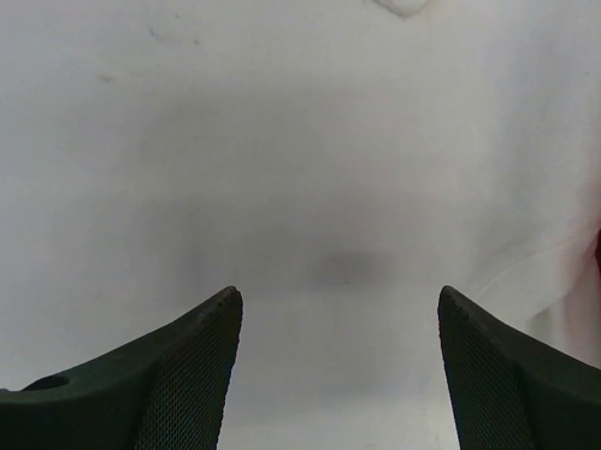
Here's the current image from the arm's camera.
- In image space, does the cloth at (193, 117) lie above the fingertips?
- yes
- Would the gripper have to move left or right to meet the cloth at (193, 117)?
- left
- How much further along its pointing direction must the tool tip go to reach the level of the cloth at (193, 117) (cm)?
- 6.5 centimeters
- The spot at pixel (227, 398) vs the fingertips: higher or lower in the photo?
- lower
